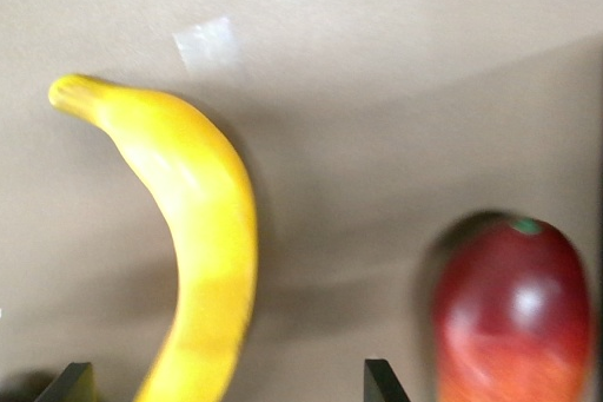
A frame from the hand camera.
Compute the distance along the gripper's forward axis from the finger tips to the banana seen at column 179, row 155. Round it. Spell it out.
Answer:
Two centimetres
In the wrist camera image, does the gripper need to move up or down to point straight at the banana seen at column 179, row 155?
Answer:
Up
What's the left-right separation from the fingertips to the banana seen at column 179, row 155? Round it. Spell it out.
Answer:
Left two centimetres
